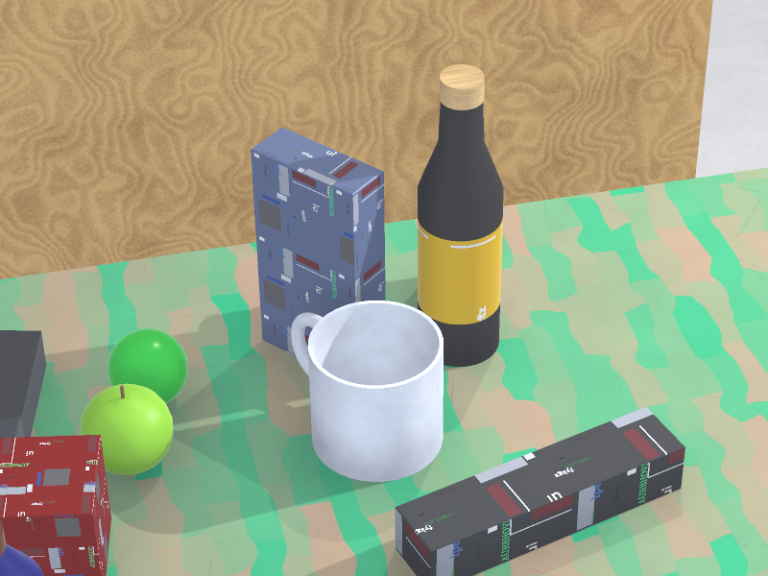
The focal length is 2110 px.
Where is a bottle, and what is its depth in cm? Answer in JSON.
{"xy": [461, 226], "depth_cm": 145.4}
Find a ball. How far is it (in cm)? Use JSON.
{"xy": [149, 363], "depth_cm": 146.6}
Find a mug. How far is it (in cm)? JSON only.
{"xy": [373, 415], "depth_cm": 140.4}
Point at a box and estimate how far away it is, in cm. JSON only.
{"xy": [314, 231], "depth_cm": 145.5}
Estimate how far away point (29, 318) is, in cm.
158.3
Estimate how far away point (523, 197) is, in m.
2.043
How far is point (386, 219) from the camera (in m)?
2.022
